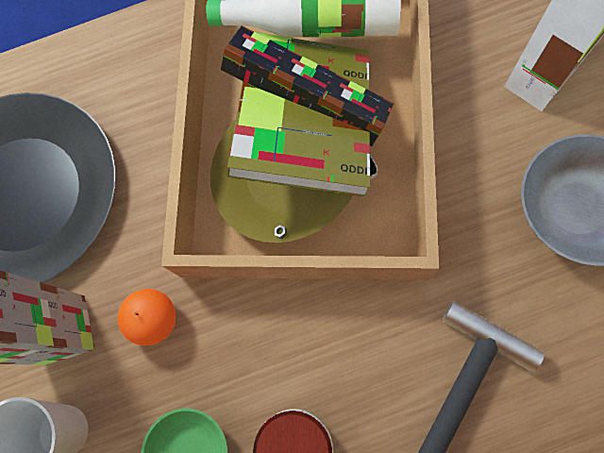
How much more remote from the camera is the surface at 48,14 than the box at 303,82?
Approx. 0.493 m.
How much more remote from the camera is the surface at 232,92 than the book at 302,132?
Approx. 0.129 m.
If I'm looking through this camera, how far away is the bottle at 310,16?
Approx. 0.650 m.
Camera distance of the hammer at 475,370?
Approx. 0.602 m.
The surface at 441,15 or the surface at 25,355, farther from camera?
The surface at 441,15.
